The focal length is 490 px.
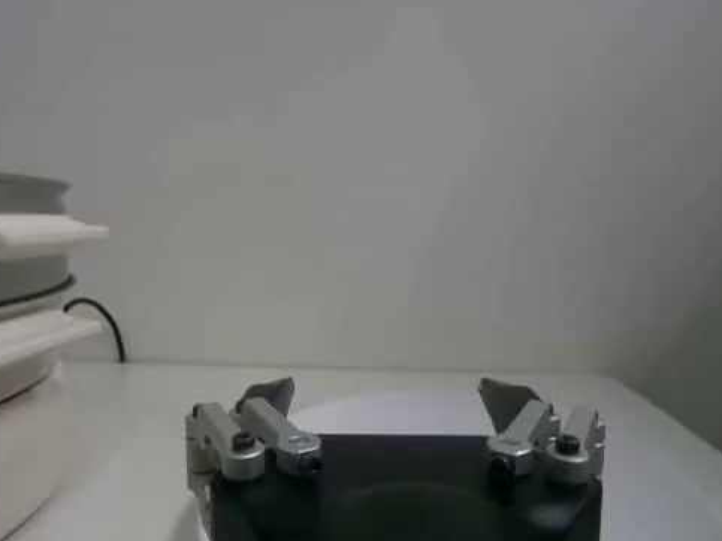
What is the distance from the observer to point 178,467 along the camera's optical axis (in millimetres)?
386

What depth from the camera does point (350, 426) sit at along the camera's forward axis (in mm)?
415

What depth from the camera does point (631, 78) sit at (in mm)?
577

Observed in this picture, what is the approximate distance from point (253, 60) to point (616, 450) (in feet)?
1.814

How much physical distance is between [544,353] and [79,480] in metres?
0.522

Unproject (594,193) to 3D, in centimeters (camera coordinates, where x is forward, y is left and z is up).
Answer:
(59.7, -28.7, 9.4)

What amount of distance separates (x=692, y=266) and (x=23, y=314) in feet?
2.280

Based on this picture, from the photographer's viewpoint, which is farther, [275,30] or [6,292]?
[275,30]

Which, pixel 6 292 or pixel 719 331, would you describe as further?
pixel 719 331

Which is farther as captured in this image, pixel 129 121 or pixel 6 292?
pixel 129 121

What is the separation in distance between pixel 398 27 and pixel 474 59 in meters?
0.097

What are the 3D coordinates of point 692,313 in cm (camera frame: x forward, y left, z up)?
(61.6, -42.4, -5.5)

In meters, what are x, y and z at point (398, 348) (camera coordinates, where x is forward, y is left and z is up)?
(0.631, -0.048, -0.101)

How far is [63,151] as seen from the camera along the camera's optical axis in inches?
24.08

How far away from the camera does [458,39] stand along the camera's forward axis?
575 mm

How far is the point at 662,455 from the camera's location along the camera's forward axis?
0.417 m

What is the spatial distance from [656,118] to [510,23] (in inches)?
8.31

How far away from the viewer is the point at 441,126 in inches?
23.23

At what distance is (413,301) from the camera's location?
2.040 feet

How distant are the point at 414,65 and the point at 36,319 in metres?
0.476

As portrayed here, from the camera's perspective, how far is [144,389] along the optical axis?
54.8cm
